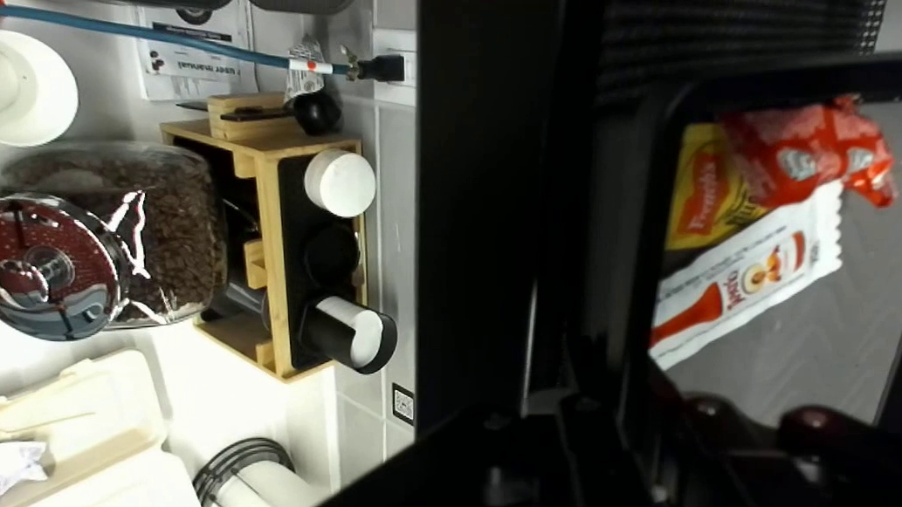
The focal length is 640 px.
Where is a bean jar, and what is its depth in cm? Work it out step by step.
Pixel: (143, 254)
Opposite edges: (75, 143), (107, 331)
Span in pixels = √((107 − 75)² + (331 − 143)²) = 191 px
Real span ≈ 17.1 cm
Depth = focal length × real span / span in pixels = 640 × 17.1 / 191 = 57.3 cm
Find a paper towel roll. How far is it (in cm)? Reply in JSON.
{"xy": [273, 497], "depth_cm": 82.8}
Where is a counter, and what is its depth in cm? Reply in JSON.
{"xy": [251, 388], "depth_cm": 89.6}
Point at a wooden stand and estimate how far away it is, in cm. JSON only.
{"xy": [273, 254], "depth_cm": 64.9}
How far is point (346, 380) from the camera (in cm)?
85.8
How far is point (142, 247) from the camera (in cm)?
55.6
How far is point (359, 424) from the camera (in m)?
0.873
